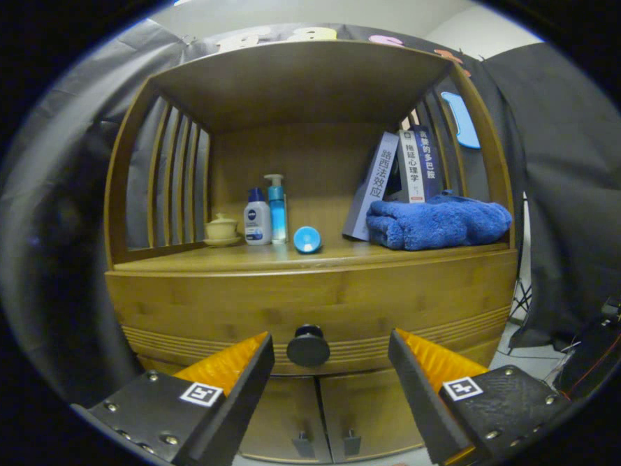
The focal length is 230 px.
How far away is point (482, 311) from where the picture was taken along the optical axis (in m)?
0.197

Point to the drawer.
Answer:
(312, 303)

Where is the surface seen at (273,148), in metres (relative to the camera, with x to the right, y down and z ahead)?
(-0.103, -0.261, 0.574)

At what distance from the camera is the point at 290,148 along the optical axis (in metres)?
0.574

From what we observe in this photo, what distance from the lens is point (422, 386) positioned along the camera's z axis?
0.070 meters

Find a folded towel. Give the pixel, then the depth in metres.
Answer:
(438,223), 0.221 metres

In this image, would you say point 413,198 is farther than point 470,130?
No

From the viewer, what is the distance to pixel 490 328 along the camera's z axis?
19.6 cm

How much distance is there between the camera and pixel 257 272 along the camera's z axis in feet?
0.650

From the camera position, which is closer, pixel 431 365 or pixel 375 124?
pixel 431 365

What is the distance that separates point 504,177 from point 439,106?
250 millimetres

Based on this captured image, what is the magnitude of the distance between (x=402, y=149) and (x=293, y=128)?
1.019ft

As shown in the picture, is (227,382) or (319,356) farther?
(319,356)

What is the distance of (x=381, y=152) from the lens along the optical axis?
0.417m

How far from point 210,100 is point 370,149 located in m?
0.433

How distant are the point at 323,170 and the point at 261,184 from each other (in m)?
0.165

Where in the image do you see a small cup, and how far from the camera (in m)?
(221,228), 0.491 m

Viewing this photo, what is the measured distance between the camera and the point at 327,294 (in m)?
0.194

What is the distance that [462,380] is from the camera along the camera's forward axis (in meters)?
0.059

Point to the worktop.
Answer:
(193, 263)

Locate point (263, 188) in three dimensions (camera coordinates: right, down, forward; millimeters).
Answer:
(-123, -134, 580)
